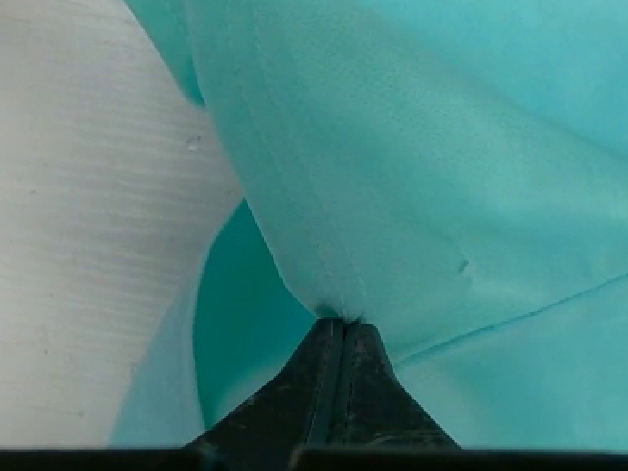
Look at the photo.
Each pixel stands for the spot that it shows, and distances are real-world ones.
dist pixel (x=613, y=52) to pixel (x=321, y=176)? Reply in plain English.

The real-world distance between pixel (x=613, y=52) and pixel (x=321, y=176) is approximately 10.0 cm.

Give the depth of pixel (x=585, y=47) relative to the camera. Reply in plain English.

The scene depth at pixel (x=585, y=47) is 20.5 cm.

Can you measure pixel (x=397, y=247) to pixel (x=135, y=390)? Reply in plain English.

distance from pixel (x=397, y=247) to pixel (x=135, y=390) is roughly 10.7 cm

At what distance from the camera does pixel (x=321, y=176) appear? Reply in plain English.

The distance between the lens and pixel (x=321, y=176) is 19.9 cm.

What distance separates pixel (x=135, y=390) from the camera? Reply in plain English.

Seen from the camera, pixel (x=135, y=390) lies at a depth of 24.1 cm.

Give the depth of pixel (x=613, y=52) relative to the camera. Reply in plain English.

The camera sees pixel (x=613, y=52) at a depth of 20.6 cm.

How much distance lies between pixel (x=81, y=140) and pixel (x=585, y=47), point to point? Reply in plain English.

The Euclidean distance from pixel (x=81, y=140) to pixel (x=585, y=47) measures 15.8 cm.

